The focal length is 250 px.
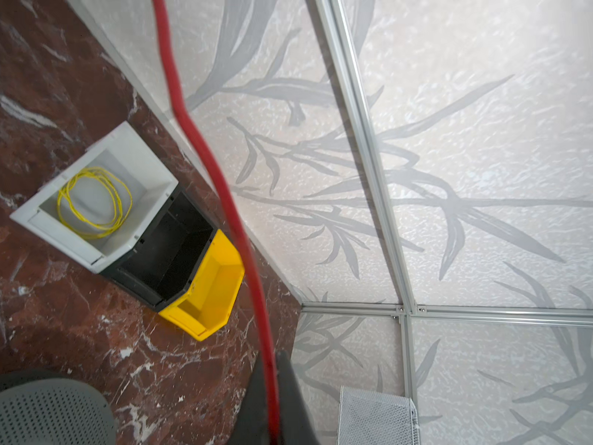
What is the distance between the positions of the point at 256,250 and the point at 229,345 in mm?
258

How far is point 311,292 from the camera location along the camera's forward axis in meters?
0.984

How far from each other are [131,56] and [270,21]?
0.952 feet

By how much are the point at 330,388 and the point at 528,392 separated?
50.3 cm

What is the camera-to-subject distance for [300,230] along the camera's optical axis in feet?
2.415

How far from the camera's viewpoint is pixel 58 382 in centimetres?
26.6

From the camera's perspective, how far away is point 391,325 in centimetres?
88.5

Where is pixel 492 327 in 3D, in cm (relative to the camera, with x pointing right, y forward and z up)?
(55.9, 77.9, -28.5)

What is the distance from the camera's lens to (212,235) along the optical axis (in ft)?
1.635

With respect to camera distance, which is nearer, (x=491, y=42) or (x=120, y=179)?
(x=491, y=42)

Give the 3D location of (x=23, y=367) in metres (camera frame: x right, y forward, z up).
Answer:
(-0.347, 0.284, -0.173)

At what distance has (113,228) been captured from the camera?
1.276 feet

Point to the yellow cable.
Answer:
[94,202]

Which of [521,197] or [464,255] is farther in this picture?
[464,255]

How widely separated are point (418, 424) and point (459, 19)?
82.4 cm

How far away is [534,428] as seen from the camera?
0.629 meters

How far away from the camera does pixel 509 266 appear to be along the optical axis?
0.664 meters

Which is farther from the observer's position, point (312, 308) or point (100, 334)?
point (312, 308)
